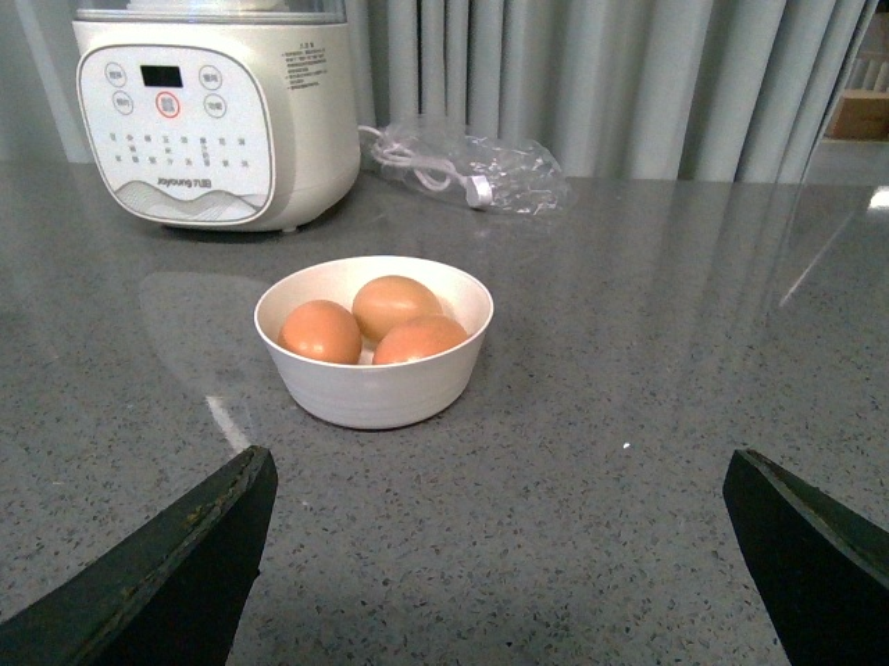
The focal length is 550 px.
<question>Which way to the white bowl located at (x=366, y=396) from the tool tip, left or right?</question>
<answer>Easy: left.</answer>
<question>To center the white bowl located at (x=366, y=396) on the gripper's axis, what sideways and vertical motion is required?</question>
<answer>Move 0.04 m to the left and 0.07 m down.</answer>
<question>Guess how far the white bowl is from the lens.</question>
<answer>Around 0.24 m.</answer>
